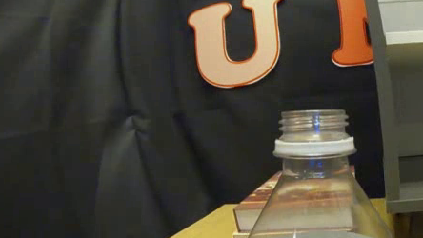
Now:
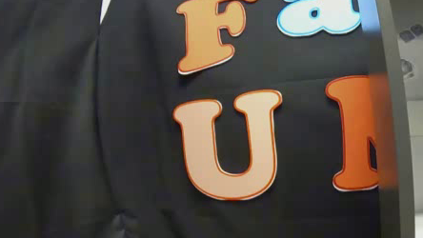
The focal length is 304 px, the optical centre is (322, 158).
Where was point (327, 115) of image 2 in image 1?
[325, 4]
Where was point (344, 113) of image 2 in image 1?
[340, 1]
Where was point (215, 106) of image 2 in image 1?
[225, 7]
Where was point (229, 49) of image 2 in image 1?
out of view
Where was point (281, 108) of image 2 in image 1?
[284, 1]
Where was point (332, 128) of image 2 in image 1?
[331, 13]
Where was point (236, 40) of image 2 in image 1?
out of view
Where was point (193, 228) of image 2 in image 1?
[201, 123]
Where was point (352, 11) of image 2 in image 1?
out of view
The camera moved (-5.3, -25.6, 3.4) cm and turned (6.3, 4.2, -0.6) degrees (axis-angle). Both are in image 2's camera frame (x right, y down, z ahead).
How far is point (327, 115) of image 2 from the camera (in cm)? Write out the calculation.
Match in image 1: (325, 4)
Lens distortion: too large to triangulate
Estimated depth ≈ 70.8 cm
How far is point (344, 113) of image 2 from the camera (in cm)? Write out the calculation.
Match in image 1: (340, 1)
Lens distortion: too large to triangulate
Estimated depth ≈ 69.0 cm
